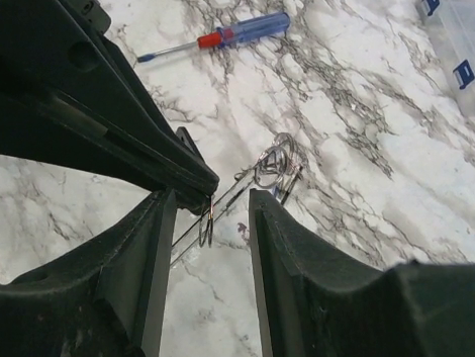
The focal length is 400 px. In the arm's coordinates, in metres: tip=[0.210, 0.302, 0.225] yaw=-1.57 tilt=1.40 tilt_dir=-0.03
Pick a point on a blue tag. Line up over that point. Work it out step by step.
Blue tag: pixel (463, 72)
Spot straight below the gripper: (204, 216)
Error right in the picture ≈ 0.312 m
Error up in the picture ≈ 0.244 m
Picture right, in the arm's axes = (cos(yaw), sin(yaw)) = (cos(-1.57), sin(-1.57)) = (0.001, -1.000)
Picture up, in the arm's axes = (-sin(yaw), cos(yaw)) = (1.000, 0.001)
Move = error right × picture right + error up × picture up = 0.312 × (0.001, -1.000) + 0.244 × (1.000, 0.001) = (0.244, -0.312) m
Target = tip + move = (0.210, 0.302) + (0.244, -0.312) = (0.454, -0.010) m
Length of the move = √(0.244² + (-0.312)²) = 0.396 m
Lined up before the move (within 0.02 m)? 0.396 ≥ 0.02, so no
